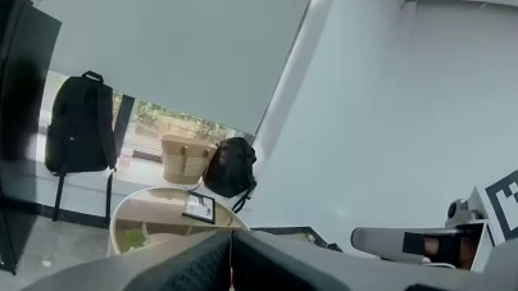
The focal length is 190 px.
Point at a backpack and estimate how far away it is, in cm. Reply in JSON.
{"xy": [228, 174], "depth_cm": 119.5}
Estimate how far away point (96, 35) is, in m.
0.90
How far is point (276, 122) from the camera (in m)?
1.43
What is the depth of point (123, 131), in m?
1.17
